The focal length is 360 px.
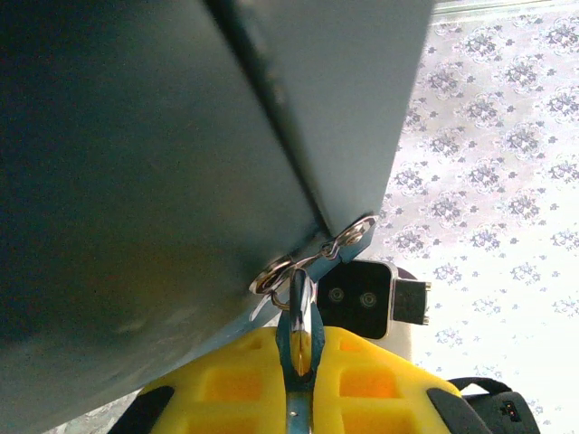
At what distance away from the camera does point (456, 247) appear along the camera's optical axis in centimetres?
63.8

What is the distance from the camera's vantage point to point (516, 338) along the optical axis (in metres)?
0.621

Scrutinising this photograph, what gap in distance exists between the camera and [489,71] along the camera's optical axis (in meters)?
0.623

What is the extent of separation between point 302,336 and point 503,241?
66.3cm

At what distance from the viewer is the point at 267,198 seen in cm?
6.5

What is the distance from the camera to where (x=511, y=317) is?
0.622 meters

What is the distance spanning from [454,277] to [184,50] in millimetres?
686

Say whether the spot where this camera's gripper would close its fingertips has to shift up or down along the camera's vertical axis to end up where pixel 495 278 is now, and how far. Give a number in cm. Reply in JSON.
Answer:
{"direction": "down", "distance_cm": 7.4}

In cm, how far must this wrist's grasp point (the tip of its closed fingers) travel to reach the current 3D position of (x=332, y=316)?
11.1

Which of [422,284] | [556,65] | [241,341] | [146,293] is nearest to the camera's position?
[146,293]

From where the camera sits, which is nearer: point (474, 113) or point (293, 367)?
point (293, 367)

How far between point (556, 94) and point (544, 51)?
78 mm

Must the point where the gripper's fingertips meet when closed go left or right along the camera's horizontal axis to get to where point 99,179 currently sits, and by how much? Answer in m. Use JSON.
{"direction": "left", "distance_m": 0.022}

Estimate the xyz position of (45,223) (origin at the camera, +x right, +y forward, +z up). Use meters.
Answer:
(-0.027, 0.038, -0.001)

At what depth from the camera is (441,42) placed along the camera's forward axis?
2.089 ft

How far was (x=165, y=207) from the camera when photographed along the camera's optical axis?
0.048 metres

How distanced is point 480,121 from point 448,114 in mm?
57

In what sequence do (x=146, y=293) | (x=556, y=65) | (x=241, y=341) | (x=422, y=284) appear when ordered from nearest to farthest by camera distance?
(x=146, y=293), (x=241, y=341), (x=422, y=284), (x=556, y=65)

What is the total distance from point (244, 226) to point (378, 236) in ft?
2.029

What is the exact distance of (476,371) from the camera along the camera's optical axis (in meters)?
0.632

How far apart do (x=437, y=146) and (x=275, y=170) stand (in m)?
0.650

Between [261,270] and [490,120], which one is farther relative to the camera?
[490,120]

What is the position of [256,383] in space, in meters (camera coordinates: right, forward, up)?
(-0.007, 0.067, -0.031)

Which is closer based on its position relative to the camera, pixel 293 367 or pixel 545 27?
pixel 293 367

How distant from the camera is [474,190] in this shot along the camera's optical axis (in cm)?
63.1

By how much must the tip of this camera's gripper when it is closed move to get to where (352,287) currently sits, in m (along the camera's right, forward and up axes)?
(0.031, 0.105, -0.004)

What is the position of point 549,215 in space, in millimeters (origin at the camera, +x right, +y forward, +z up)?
(444, 610, 3)
